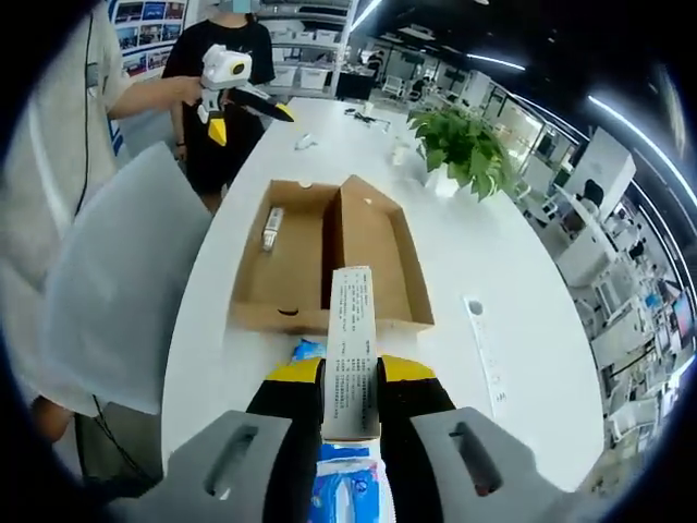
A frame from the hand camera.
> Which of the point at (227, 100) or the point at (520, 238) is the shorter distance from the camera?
Measured from the camera, the closer of the point at (227, 100) and the point at (520, 238) is the point at (227, 100).
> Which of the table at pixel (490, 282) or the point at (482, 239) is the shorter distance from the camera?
Measured from the camera, the closer of the table at pixel (490, 282) and the point at (482, 239) is the table at pixel (490, 282).
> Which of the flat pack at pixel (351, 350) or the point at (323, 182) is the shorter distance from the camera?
Measured from the camera, the closer of the flat pack at pixel (351, 350) and the point at (323, 182) is the flat pack at pixel (351, 350).
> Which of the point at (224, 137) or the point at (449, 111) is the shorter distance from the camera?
Measured from the camera, the closer of the point at (224, 137) and the point at (449, 111) is the point at (224, 137).
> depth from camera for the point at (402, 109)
Along the camera's viewing axis, the point at (402, 109) is 440 centimetres out.
